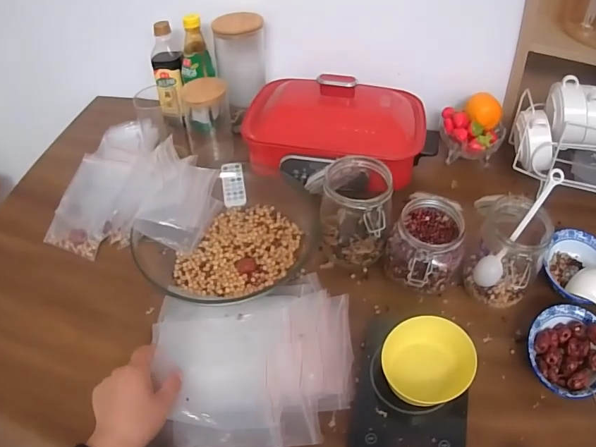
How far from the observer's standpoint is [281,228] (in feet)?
2.223

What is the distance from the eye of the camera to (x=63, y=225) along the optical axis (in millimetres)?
713

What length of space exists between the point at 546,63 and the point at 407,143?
0.376m

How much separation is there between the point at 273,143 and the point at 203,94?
0.505 feet

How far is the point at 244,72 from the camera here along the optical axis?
0.834 meters

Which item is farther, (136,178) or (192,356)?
(136,178)

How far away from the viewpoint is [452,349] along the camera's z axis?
511mm

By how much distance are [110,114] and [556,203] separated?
1.032 metres

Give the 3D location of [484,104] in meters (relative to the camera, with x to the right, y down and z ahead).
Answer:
(0.357, -0.225, 0.757)

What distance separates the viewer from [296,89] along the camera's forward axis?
2.596 ft

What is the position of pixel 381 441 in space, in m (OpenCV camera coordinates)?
(0.099, 0.262, 0.469)

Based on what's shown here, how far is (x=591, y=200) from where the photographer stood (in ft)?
2.361

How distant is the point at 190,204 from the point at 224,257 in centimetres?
11.3

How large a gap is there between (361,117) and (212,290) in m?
0.387

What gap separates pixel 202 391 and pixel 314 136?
1.469 feet

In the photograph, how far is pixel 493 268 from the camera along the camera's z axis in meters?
0.581

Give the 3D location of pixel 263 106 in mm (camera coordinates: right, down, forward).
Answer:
(-63, -215, 784)

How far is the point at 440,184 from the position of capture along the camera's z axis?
31.03 inches

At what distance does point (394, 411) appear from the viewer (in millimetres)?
489

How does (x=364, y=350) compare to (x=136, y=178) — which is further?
(x=136, y=178)
